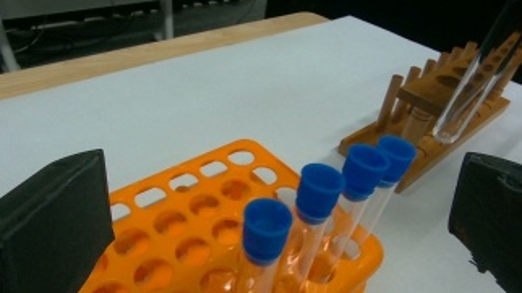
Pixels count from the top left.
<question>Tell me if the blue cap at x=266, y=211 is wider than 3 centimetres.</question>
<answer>no</answer>
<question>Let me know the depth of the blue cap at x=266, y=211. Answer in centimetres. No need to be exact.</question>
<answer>The depth of the blue cap at x=266, y=211 is 12 centimetres.</answer>
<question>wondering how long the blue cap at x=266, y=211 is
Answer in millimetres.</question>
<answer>Tip to tip, the blue cap at x=266, y=211 measures about 22 millimetres.</answer>
